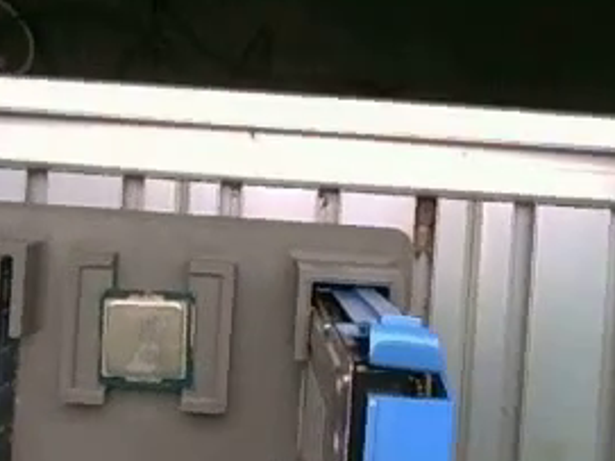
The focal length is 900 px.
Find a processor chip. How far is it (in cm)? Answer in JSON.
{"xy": [146, 328], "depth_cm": 34.8}
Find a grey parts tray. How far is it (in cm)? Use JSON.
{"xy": [96, 378], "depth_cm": 35.0}
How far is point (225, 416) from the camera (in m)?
0.358
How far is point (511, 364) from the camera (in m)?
0.369
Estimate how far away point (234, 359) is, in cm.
35.8
